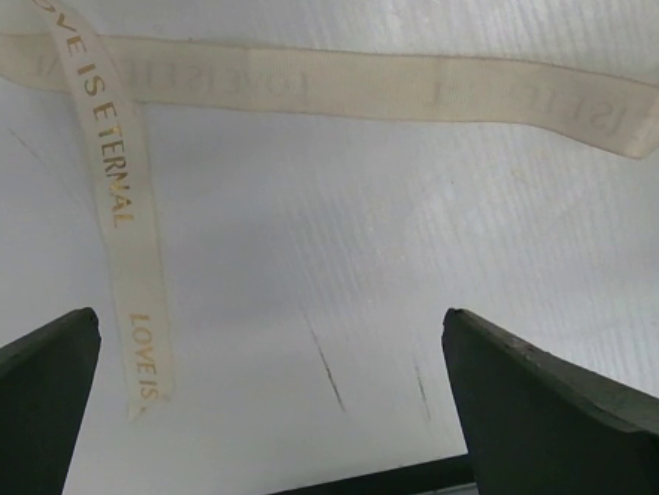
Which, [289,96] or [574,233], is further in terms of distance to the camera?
[574,233]

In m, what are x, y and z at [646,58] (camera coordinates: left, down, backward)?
(-0.119, -0.071, -0.231)

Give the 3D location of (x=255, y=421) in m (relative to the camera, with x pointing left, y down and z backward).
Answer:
(0.039, 0.090, -0.301)

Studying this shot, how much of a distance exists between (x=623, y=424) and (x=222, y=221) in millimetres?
202

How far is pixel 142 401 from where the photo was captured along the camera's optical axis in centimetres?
29.8

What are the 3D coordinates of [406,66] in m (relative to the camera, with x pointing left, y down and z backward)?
(-0.029, -0.071, -0.232)

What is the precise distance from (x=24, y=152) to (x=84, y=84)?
0.052 metres

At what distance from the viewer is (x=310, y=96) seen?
23.7 centimetres

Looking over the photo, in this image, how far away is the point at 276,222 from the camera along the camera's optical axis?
258mm

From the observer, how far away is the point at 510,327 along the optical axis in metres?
0.276

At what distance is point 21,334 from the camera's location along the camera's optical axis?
0.284 meters

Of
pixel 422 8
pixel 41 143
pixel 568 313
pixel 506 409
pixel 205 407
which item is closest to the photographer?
pixel 506 409

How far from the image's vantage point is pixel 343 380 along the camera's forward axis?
29.0 centimetres

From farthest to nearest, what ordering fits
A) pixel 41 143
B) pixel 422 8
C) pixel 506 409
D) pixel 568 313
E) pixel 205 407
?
1. pixel 205 407
2. pixel 568 313
3. pixel 41 143
4. pixel 422 8
5. pixel 506 409

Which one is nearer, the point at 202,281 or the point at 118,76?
the point at 118,76

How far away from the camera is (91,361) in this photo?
0.139 m

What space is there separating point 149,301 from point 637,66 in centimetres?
22.7

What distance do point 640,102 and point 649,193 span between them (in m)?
0.038

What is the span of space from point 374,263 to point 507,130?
78 millimetres

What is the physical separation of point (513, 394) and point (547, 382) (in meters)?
0.012

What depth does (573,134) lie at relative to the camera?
0.794 ft

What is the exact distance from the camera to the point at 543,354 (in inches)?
4.43

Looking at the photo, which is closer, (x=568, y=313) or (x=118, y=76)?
(x=118, y=76)
